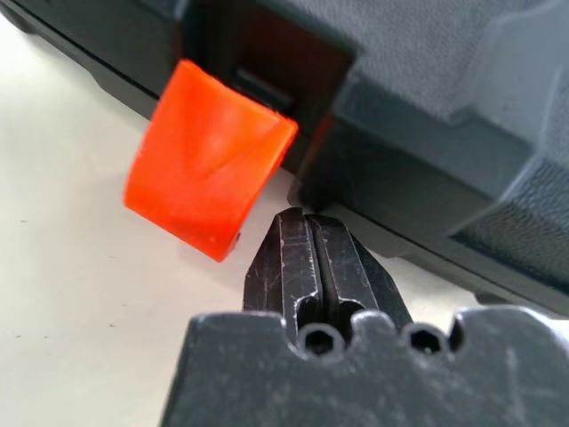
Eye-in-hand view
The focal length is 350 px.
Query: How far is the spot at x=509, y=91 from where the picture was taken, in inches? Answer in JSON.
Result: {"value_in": 2.5}
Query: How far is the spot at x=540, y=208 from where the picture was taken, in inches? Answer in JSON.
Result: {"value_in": 2.6}
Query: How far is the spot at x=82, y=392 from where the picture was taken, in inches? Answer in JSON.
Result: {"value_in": 3.8}
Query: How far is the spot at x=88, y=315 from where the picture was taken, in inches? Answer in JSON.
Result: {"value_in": 4.0}
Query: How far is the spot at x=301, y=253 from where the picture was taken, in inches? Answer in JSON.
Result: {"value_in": 2.8}
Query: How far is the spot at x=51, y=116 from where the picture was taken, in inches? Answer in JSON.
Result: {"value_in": 4.7}
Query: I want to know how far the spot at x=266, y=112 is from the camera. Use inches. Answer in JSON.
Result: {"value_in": 2.7}
